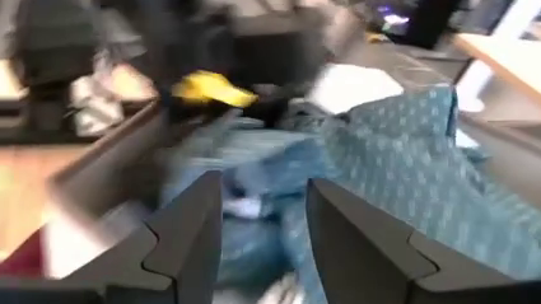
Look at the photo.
Q1. Can you tell me which is farther away, the spot at pixel (141, 104) or the spot at pixel (368, 56)?
A1. spot at pixel (368, 56)

Q2. distance the spot at pixel (512, 60) and the spot at pixel (99, 261)
[mm] Number only.
A2. 1206

Q3. Can you tell how far the spot at pixel (512, 60) is from the camera? [mm] Number only.
A3. 1071

Q4. Tell which is farther away: the spot at pixel (84, 40) or the spot at pixel (177, 162).
A4. spot at pixel (84, 40)

Q5. Camera-to-spot at pixel (99, 261) range? [mm] Number only.
A5. 62

Q6. So how far away from us is the spot at pixel (379, 1) in this picture? [mm] Number only.
A6. 3473

